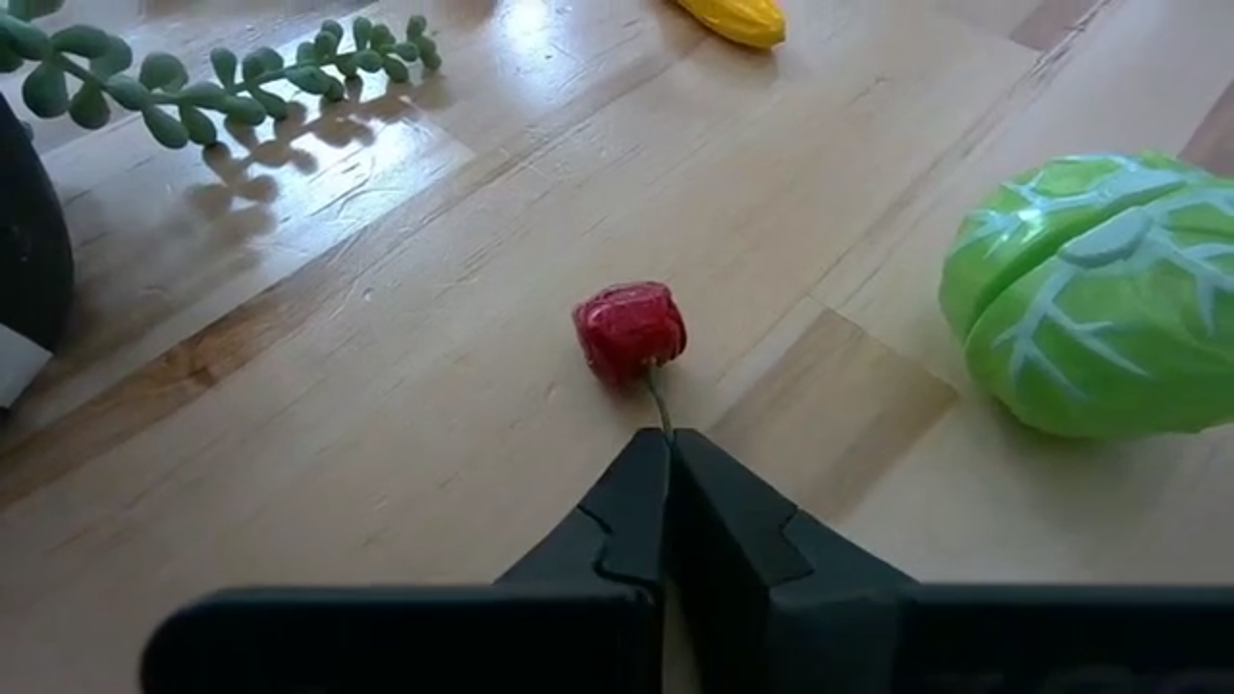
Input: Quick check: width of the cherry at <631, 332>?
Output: About 19mm.
